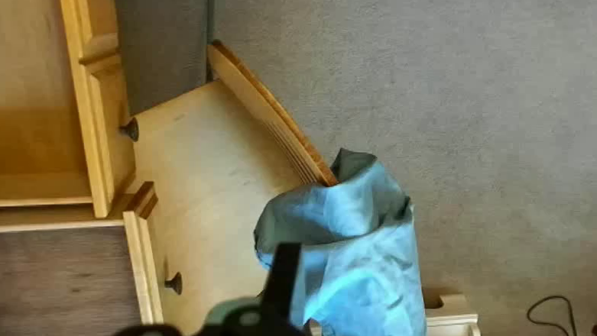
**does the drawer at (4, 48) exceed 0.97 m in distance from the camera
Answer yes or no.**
no

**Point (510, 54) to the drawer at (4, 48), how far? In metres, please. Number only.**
1.09

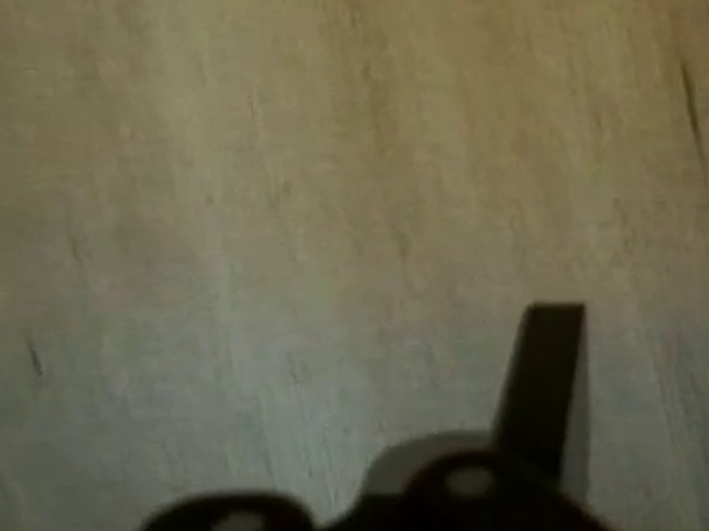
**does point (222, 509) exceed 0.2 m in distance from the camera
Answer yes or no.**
no

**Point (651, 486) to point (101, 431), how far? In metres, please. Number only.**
0.12

